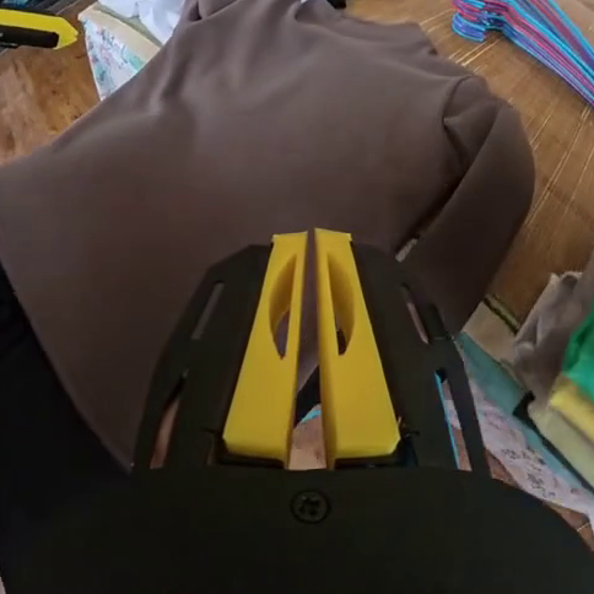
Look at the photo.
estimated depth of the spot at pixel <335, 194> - 32.9 cm.
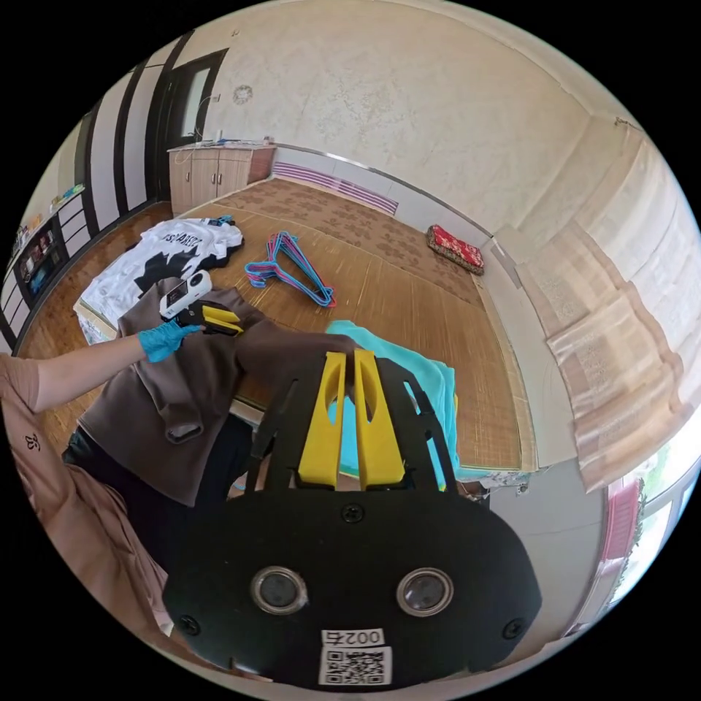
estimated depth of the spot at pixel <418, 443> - 6.8 cm.
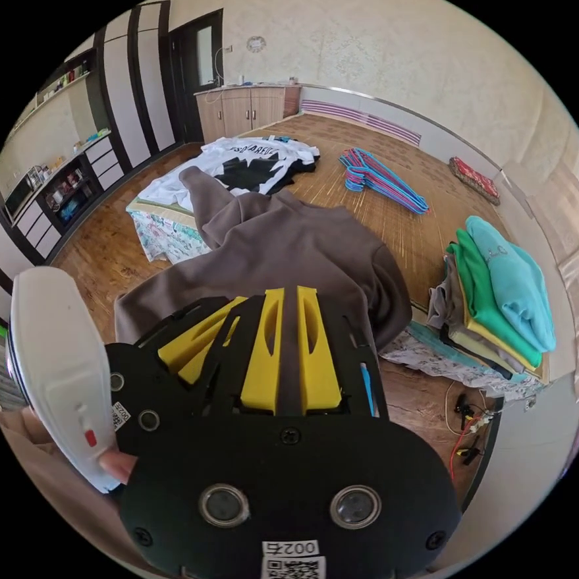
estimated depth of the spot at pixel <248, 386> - 6.3 cm.
